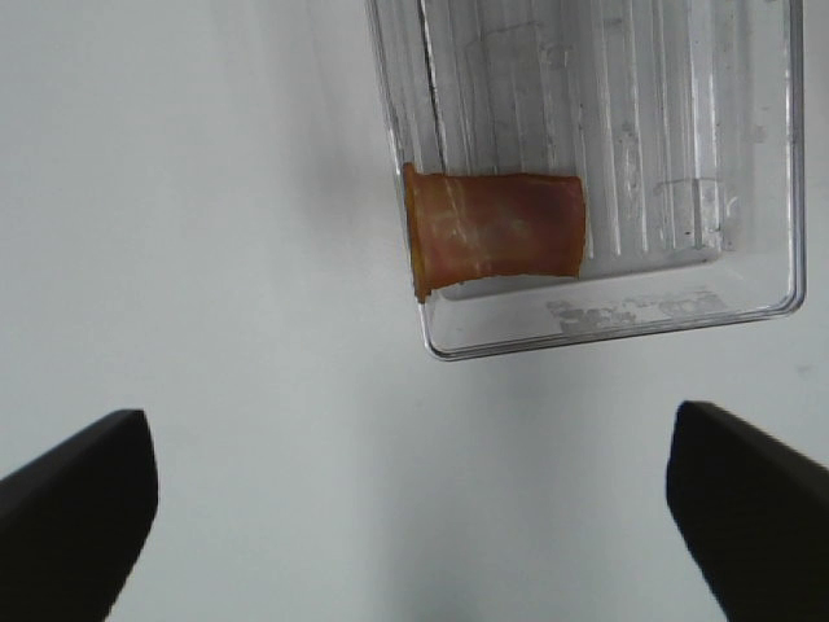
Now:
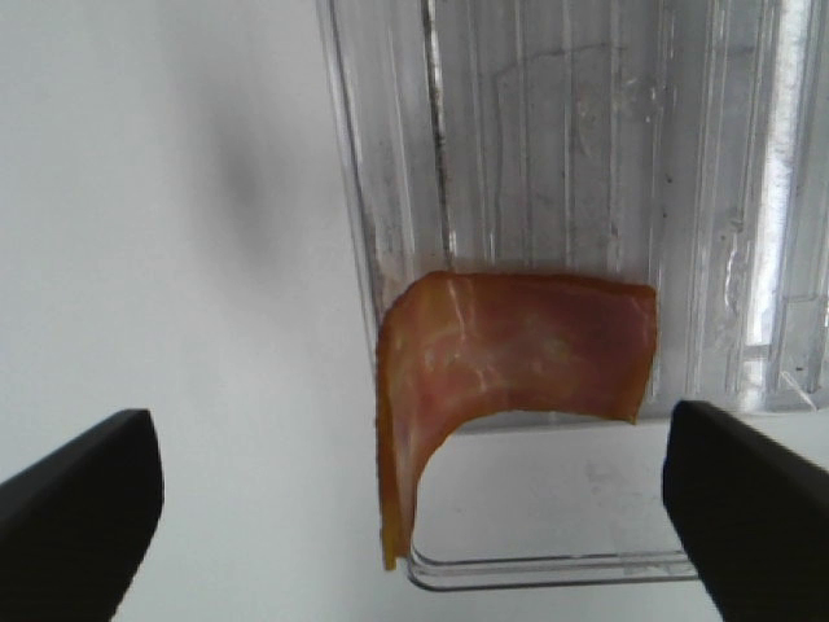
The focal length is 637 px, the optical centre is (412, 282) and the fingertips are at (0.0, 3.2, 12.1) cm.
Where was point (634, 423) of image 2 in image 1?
[577, 277]
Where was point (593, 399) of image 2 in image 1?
[547, 261]
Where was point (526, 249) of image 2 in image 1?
[494, 158]
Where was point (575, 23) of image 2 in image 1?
[511, 11]
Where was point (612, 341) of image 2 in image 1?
[555, 215]
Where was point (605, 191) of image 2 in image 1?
[541, 116]
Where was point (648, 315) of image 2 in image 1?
[576, 195]
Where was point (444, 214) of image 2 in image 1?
[439, 137]
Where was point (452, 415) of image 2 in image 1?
[454, 272]
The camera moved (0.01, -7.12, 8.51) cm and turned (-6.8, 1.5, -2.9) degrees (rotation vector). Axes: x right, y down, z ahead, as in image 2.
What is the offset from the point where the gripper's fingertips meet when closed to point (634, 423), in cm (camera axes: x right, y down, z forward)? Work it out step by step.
Match in image 1: (577, 277)
Lens distortion: small
Corrected for the turn = (577, 277) rotated by (6.8, -1.5, 2.9) degrees = (562, 209)
Disparity in y = 209 - 423 = -214 px
Pixels from centre = 209 - 282 = -73 px
Depth = (focal length * move down - pixels from centre * move ahead) / disparity = (637 * (-7.12) - (-73) * 8.51) / (-214) = (-4535.44 - (-621.23)) / (-214) = -3914.21 / (-214) = 18.3 cm
Right of the camera = (x - centre x) * depth / focal length = (634 - 412) * 18.3 / 637 = 6.4 cm
Down from the camera = (y - centre y) * depth / focal length = (423 - 282) * 18.3 / 637 = 4.1 cm
Offset = (right, down, depth) - fingertips = (6.4, 4.1, 18.3) - (0.0, 3.2, 12.1) = (6.4, 0.9, 6.2) cm
Would the fingertips close on that exact spot? no
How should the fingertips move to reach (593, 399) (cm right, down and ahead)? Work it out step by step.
Match in image 1: (547, 261)
Lens distortion: small
Corrected for the turn = (547, 261) rotated by (6.8, -1.5, 2.9) degrees = (534, 192)
Disparity in y = 192 - 399 = -207 px
Pixels from centre = 192 - 282 = -90 px
Depth = (focal length * move down - pixels from centre * move ahead) / disparity = (637 * (-7.12) - (-90) * 8.51) / (-207) = (-4535.44 - (-765.9)) / (-207) = -3769.54 / (-207) = 18.2 cm
Right of the camera = (x - centre x) * depth / focal length = (593 - 412) * 18.2 / 637 = 5.2 cm
Down from the camera = (y - centre y) * depth / focal length = (399 - 282) * 18.2 / 637 = 3.3 cm
Offset = (right, down, depth) - fingertips = (5.2, 3.3, 18.2) - (0.0, 3.2, 12.1) = (5.2, 0.1, 6.1) cm
Would the fingertips close on that exact spot? no
